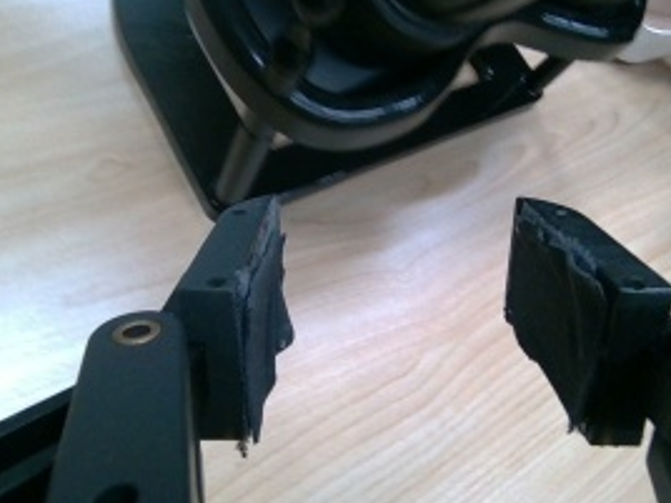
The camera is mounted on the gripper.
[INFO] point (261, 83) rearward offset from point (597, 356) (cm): 11.1
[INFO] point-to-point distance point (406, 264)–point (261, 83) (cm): 15.6
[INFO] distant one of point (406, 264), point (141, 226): point (406, 264)
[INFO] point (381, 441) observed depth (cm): 27.0
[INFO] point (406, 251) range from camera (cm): 31.6
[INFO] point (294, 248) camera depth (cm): 29.0
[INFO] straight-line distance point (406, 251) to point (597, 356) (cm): 23.9
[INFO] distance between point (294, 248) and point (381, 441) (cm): 10.7
